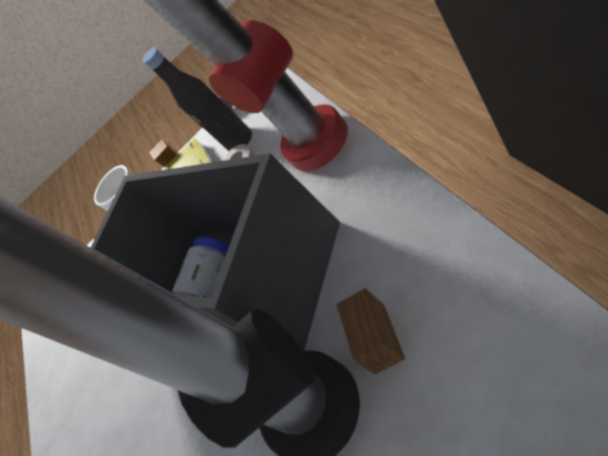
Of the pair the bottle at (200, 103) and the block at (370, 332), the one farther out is the bottle.
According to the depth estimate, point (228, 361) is 46.8 cm from the camera.
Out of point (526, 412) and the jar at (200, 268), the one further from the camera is the jar at (200, 268).
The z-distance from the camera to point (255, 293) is 60.7 cm.
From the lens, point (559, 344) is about 51.7 cm away.
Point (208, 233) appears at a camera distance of 90.6 cm.
